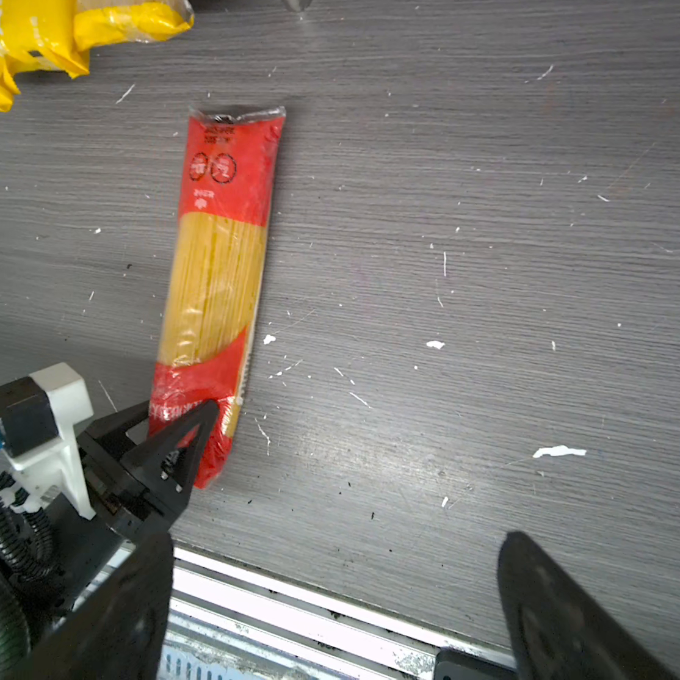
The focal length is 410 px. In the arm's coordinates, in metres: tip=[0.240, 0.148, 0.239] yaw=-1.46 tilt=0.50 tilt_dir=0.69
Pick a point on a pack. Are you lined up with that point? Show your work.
Pack: at (223, 251)
Going straight down, the gripper lands at: (435, 372)
Offset right in the image ≈ -0.154 m
Offset up in the image ≈ 0.085 m
Image right, in the arm's axes = (cos(yaw), sin(yaw)) = (cos(-1.46), sin(-1.46)) = (0.111, -0.994)
Image up, in the arm's axes = (-sin(yaw), cos(yaw)) = (0.994, 0.111)
Move = offset right · image right + offset up · image up = -0.154 · (0.111, -0.994) + 0.085 · (0.994, 0.111) = (0.067, 0.163) m
Target = tip + move = (0.240, 0.148) + (0.067, 0.163) = (0.307, 0.311) m
Length of the move = √(0.067² + 0.163²) = 0.176 m
Lined up (within 0.02 m)? 0.176 ≥ 0.02, so no
